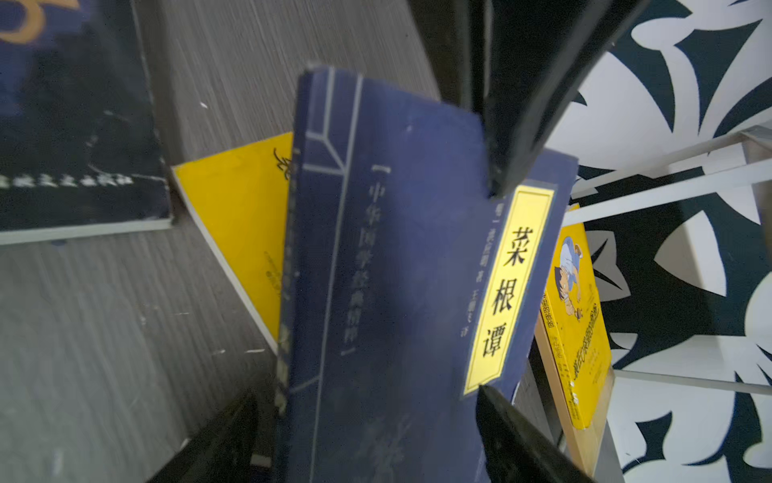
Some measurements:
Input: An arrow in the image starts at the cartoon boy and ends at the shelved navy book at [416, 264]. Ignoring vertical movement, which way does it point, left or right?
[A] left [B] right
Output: [A] left
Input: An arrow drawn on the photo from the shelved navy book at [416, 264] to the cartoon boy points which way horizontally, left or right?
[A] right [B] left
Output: [A] right
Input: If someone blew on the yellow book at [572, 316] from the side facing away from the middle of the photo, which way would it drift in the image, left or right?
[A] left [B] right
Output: [A] left
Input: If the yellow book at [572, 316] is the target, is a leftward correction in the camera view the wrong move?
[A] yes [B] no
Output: [A] yes
